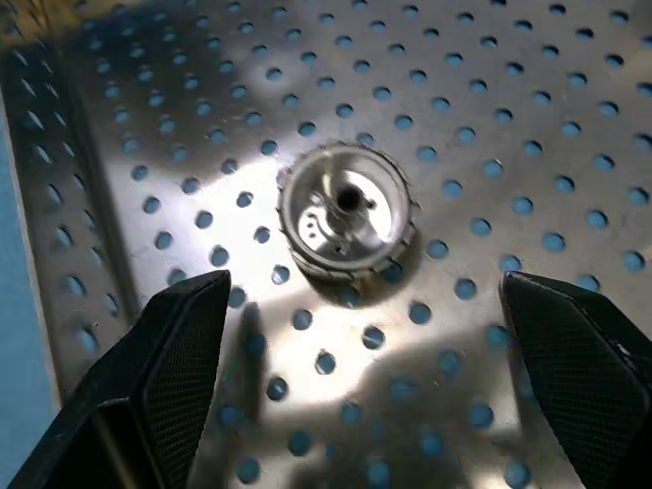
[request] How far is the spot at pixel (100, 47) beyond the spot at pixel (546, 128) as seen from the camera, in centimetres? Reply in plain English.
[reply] Estimated 3.6 centimeters.
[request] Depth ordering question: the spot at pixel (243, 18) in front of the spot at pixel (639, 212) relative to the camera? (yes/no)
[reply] No.
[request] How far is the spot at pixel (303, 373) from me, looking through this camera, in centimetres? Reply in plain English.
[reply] Looks like 10.7 centimeters.
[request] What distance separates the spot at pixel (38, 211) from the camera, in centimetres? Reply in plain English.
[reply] About 13.4 centimeters.
